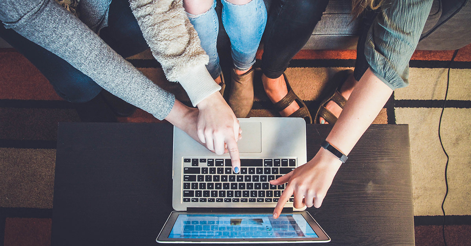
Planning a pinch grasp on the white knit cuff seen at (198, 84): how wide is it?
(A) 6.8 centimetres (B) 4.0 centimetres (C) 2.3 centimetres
A
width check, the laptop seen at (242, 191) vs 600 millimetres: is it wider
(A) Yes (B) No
B
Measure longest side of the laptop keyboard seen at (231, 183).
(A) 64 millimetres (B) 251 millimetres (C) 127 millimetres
B
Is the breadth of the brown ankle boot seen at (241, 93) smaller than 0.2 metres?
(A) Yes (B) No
A
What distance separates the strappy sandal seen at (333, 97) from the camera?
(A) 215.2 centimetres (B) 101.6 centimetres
B
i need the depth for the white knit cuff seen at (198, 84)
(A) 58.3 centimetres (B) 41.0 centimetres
A
